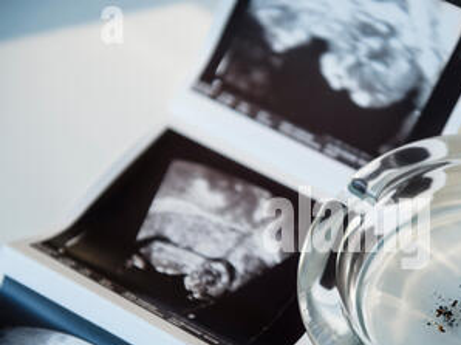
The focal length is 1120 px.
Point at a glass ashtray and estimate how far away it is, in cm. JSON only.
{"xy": [454, 277], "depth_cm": 33.5}
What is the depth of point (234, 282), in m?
0.350
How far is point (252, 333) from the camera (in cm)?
34.3
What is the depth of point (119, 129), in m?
0.375
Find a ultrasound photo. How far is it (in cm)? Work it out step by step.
Location: (195, 248)
Edges: (102, 195), (297, 310)
Apparent span = √((297 − 102)² + (310 − 195)²) = 226 px
Physical span ≈ 7.2 cm
Depth = focal length × physical span / apparent span = 1120 × 7.2 / 226 = 35.7 cm
